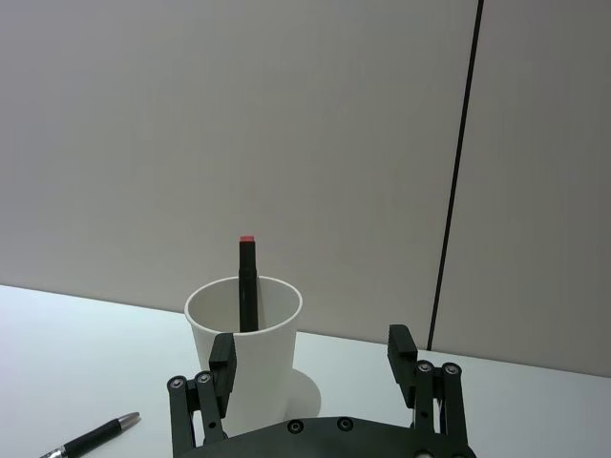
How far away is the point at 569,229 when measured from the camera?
33.7cm

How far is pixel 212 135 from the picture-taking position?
392mm

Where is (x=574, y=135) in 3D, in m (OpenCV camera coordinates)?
(0.228, -0.080, 0.313)

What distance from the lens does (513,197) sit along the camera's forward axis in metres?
0.341

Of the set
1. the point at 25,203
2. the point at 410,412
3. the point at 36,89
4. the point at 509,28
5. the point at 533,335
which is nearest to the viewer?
the point at 509,28

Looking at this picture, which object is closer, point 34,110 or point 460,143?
point 460,143

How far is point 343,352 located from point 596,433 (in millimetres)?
227

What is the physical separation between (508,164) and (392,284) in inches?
6.27

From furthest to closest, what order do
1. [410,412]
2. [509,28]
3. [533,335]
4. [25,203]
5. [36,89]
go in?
1. [25,203]
2. [36,89]
3. [533,335]
4. [410,412]
5. [509,28]

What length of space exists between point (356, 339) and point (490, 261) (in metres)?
0.167

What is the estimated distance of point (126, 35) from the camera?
0.379 metres

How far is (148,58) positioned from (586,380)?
1.798 feet

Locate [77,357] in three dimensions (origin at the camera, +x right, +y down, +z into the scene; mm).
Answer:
(-242, 137, 400)

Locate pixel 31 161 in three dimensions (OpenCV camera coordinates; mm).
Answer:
(-335, -84, 459)

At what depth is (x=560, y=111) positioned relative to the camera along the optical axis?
310 millimetres

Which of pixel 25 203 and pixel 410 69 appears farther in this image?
pixel 25 203

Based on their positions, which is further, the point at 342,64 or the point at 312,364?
the point at 312,364

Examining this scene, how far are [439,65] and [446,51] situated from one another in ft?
0.039

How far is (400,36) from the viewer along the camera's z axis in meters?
0.322

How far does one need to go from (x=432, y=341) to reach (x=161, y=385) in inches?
11.14

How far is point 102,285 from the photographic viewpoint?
49.8 cm

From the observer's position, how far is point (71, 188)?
45.8 centimetres

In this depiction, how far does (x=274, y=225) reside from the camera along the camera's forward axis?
1.340 ft
